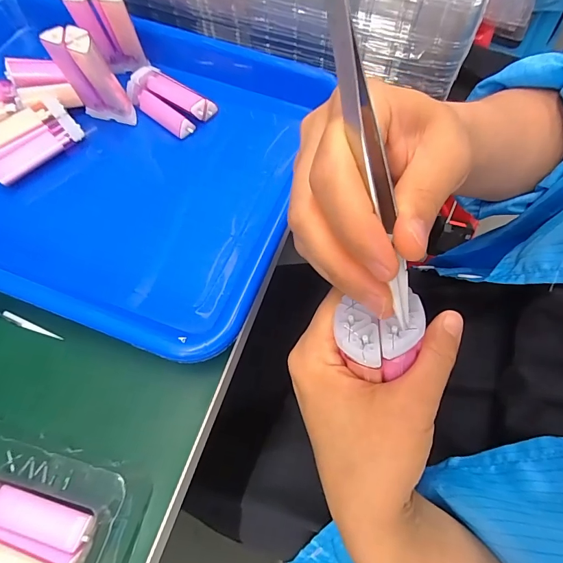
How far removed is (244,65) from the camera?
0.32 metres

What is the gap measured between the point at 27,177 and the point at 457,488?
355 millimetres

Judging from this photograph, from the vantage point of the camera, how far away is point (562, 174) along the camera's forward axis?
238 millimetres

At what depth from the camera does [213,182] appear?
29.6cm

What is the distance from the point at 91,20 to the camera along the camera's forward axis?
11.86 inches

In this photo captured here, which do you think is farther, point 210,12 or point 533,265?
point 210,12

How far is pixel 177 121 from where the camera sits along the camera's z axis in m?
0.31

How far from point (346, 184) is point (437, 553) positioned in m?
0.17

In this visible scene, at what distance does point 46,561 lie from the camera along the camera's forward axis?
0.19 metres

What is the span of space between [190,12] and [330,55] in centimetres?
13.0

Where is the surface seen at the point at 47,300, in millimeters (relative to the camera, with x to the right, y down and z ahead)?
(-133, 11, 233)

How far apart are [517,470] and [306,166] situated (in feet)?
0.62

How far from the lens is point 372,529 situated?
6.28 inches

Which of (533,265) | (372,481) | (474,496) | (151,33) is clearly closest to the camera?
(372,481)

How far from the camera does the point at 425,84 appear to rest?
0.31 metres

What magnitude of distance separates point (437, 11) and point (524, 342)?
0.782 ft

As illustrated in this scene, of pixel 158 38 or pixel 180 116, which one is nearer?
pixel 180 116

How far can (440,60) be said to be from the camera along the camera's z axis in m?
0.29

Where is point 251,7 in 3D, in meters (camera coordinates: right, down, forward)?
(-0.022, -0.223, 0.313)

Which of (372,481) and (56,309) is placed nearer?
(372,481)

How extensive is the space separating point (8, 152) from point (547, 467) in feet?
1.29

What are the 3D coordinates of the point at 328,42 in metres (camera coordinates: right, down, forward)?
(0.040, -0.196, 0.309)

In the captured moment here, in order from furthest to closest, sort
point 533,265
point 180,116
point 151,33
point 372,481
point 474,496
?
point 151,33, point 180,116, point 533,265, point 474,496, point 372,481
